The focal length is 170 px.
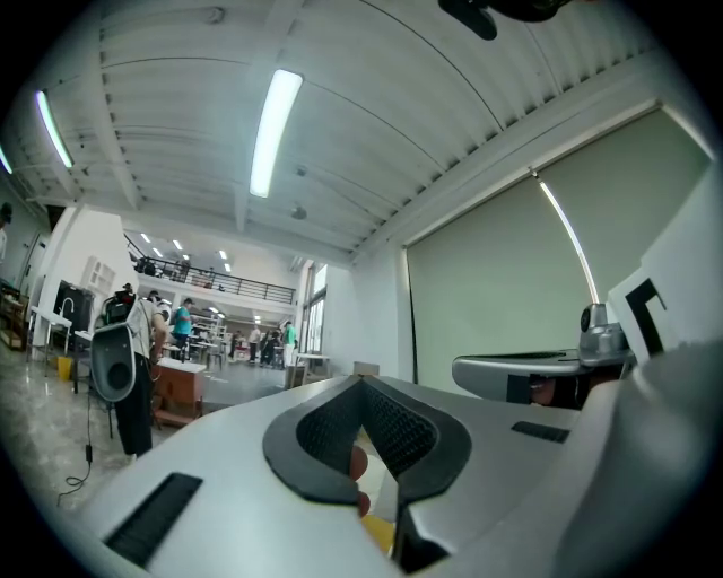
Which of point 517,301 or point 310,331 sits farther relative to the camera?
point 310,331

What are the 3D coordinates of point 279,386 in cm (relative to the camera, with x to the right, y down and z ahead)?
(-162.8, 199.3, 303.9)

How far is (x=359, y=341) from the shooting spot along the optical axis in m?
2.508

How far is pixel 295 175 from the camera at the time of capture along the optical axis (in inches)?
61.92

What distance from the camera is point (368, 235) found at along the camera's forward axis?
2.616 meters

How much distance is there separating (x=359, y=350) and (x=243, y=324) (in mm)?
3750

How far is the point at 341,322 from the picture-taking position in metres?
3.146

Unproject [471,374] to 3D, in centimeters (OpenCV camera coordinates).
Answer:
(10.0, 7.5, 12.6)

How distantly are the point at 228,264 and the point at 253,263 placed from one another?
689 millimetres

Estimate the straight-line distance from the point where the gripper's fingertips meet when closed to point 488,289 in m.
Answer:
1.651

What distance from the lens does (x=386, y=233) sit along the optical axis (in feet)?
7.461

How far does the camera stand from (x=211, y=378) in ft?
8.236

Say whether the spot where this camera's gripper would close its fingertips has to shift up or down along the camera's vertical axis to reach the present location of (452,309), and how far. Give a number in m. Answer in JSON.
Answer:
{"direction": "down", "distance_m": 0.152}

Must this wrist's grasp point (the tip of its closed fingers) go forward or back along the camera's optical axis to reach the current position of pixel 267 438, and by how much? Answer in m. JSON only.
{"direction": "back", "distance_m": 0.059}

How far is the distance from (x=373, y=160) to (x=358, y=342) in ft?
7.674

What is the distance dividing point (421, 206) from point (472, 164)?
69.4cm

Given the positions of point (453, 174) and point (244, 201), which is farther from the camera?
point (244, 201)

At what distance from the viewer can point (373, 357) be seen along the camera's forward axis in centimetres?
215.1

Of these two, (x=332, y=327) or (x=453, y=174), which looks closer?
(x=453, y=174)

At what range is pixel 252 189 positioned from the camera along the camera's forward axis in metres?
1.315

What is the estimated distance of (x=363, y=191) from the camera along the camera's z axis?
1812 mm

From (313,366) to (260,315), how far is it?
2.280m

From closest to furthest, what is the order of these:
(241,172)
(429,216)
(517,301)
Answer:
(517,301), (241,172), (429,216)

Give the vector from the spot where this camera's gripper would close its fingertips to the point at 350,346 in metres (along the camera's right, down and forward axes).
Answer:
(-0.144, 0.866, 2.584)

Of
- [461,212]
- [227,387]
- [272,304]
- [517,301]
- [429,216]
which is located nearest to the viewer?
[517,301]

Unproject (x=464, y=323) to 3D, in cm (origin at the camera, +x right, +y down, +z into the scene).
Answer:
(100.4, 32.2, 145.4)

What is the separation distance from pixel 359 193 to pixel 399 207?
548 millimetres
